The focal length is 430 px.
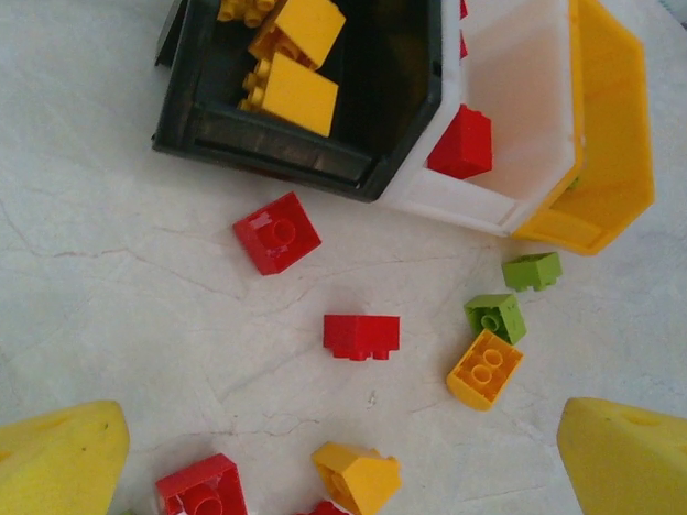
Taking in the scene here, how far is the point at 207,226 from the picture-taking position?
8.63 inches

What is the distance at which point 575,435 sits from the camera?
88 millimetres

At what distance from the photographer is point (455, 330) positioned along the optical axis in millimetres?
313

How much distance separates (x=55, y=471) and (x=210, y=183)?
17.0 cm

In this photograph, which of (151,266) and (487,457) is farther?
(487,457)

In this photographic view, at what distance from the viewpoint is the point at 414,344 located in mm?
290

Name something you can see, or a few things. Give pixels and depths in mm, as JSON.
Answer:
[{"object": "yellow brick", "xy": [358, 478], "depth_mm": 218}]

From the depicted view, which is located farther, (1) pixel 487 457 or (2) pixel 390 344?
(1) pixel 487 457

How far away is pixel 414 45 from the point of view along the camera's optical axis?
0.221 meters

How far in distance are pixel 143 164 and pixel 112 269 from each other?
0.170ft

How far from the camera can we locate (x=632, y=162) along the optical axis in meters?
0.354

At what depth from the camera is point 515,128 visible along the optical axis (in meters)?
0.307

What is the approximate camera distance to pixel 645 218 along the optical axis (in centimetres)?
52.0

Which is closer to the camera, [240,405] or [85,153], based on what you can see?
[85,153]

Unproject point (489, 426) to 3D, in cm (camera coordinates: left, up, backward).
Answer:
(-10.9, -12.7, -32.3)

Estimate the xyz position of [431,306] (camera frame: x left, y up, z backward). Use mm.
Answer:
(-61, -34, -302)

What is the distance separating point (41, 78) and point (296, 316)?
0.536 feet

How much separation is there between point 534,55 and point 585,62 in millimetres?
102
